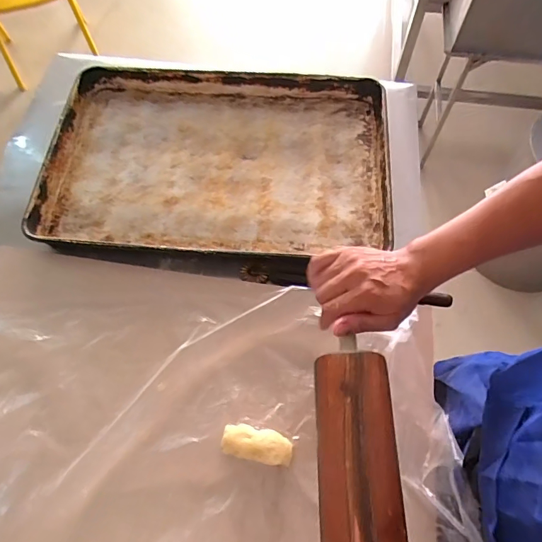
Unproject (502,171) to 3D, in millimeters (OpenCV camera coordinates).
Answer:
(937, -402, 1733)

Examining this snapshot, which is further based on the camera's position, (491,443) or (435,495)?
(435,495)

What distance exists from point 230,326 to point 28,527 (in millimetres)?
350

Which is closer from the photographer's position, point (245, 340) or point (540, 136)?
point (245, 340)

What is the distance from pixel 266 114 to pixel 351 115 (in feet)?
0.568

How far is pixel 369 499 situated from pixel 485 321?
56.39 inches

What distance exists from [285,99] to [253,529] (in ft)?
2.518

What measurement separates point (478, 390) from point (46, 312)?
62.8 centimetres

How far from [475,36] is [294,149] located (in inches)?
36.07

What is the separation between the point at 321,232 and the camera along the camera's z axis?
742 mm

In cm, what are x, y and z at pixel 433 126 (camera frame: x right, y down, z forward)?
(73.3, -65.0, 192.6)

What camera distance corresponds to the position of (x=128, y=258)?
725mm

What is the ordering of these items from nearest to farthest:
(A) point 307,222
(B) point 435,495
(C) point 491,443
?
(C) point 491,443 → (B) point 435,495 → (A) point 307,222

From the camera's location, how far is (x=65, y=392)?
2.026 ft

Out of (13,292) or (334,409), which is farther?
(13,292)

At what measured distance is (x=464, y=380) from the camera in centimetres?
58.2

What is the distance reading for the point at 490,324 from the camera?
161.6 centimetres

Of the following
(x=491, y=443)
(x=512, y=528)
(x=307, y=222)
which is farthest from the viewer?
(x=307, y=222)

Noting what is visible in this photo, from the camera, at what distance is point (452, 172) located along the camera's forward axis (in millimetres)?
1801

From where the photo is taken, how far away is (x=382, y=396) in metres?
0.434

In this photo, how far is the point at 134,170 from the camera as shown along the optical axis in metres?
0.810

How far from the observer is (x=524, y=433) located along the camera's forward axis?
1.251 feet

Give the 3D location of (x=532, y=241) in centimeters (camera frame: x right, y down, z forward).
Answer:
(27.9, -3.2, 45.7)
